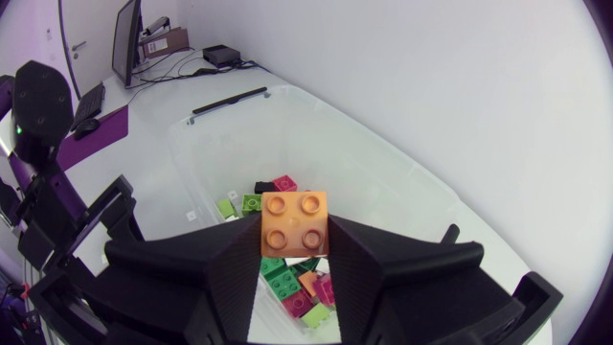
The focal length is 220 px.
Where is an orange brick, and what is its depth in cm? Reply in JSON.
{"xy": [294, 210], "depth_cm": 9.7}
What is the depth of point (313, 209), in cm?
9.8
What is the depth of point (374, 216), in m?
0.251
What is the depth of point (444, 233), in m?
0.145
